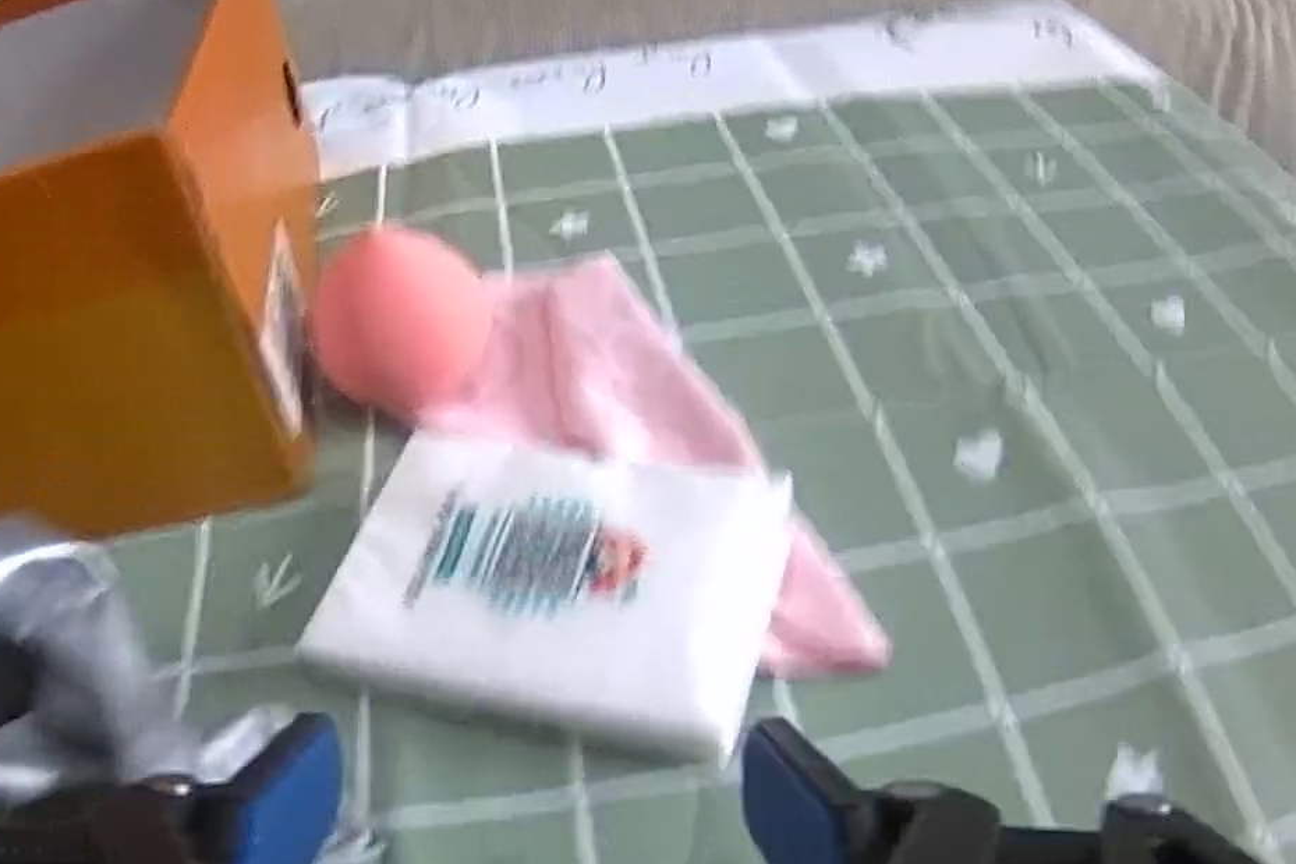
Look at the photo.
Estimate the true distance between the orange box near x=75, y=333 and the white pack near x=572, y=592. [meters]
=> Looks like 0.131 m.
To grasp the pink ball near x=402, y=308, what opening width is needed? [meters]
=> roughly 0.049 m
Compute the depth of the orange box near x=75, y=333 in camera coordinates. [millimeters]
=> Its depth is about 229 mm.
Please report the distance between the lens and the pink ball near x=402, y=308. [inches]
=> About 10.8 in from the camera.
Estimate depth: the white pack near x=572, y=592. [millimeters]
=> I'd say 221 mm.
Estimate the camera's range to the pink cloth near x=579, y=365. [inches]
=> Somewhere near 11.4 in.
